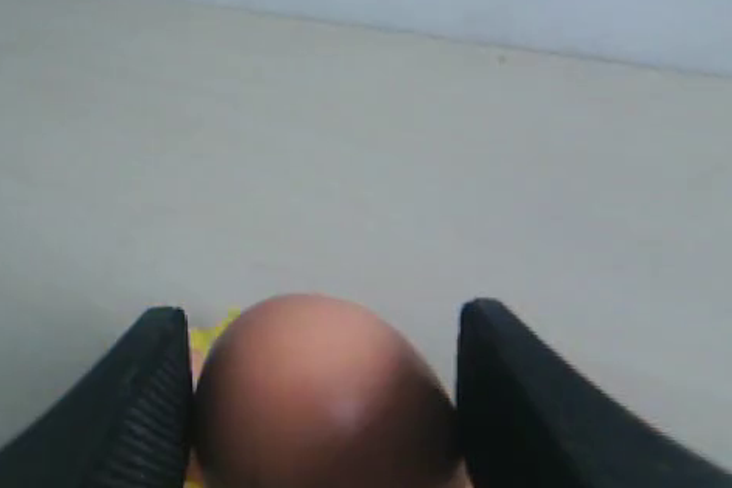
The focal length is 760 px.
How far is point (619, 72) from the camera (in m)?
0.43
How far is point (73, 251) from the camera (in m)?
0.42
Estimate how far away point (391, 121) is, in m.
0.45
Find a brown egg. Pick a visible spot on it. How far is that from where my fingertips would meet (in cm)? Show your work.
Where the fingertips would meet: at (322, 363), depth ≈ 12.0 cm
Brown egg: at (326, 425), depth ≈ 10.0 cm
Forward = object depth - fingertip depth = 10.0 - 12.0 = -2.0 cm
Right of the fingertips ≈ 0.0 cm
Down from the fingertips ≈ 0.3 cm
Total distance = sqrt(forward^2 + right^2 + down^2) = sqrt((-2.0)^2 + 0.0^2 + 0.3^2) = 2.0 cm
